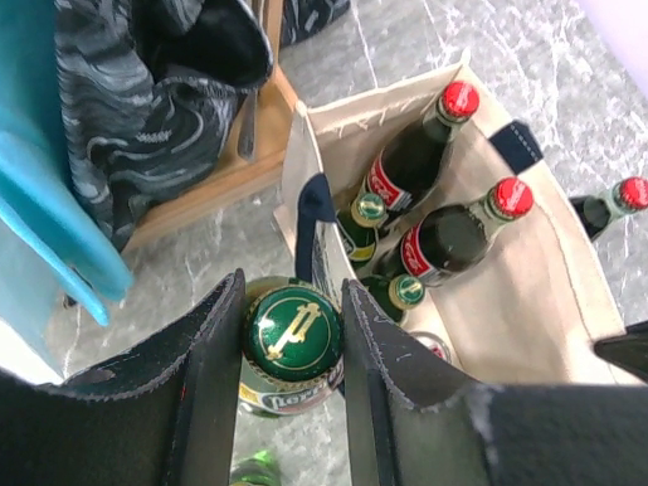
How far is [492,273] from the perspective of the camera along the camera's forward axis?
490 mm

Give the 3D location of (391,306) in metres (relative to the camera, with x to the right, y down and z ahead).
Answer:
(0.059, 0.055, 0.432)

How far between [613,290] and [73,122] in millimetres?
653

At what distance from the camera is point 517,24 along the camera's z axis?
738 millimetres

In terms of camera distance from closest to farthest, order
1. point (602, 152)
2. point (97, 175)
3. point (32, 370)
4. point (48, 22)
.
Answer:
point (48, 22) < point (32, 370) < point (97, 175) < point (602, 152)

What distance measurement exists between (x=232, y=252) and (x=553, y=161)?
0.454 m

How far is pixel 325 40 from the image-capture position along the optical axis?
0.676 m

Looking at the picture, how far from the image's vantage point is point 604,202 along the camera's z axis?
420 millimetres

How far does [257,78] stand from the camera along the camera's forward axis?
0.940 feet

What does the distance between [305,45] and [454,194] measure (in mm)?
327

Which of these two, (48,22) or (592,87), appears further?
(592,87)

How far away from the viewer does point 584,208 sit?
1.444ft

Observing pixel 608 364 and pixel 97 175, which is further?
pixel 608 364

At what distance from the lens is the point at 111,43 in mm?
214

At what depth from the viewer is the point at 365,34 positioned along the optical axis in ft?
2.264

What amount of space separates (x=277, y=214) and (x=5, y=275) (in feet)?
1.093

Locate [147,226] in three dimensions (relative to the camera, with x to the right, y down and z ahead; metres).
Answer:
(-0.189, -0.019, 0.526)

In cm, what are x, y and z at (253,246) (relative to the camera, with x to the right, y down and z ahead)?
(-8.4, 0.3, 58.4)

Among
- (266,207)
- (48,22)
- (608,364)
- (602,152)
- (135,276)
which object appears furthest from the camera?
(602,152)

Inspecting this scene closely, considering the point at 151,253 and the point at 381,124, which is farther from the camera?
the point at 151,253

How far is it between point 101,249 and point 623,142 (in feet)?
2.337

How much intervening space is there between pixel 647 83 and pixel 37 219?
850 millimetres

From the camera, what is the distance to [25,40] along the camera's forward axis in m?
0.217
